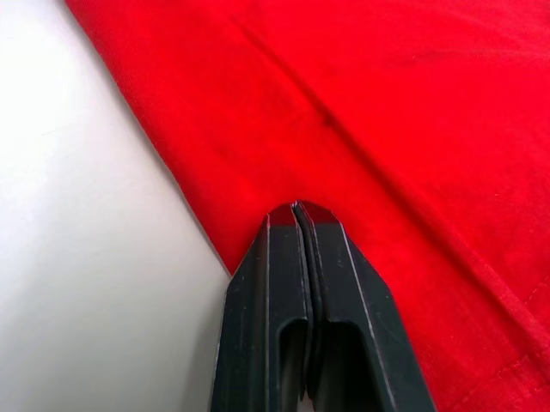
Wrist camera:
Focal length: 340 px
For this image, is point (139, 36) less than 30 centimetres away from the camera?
Yes.
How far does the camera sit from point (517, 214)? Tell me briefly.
Depth: 9.9 centimetres.
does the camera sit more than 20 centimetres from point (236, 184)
No.
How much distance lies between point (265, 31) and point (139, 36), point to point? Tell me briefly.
Straight line: 4.9 centimetres.
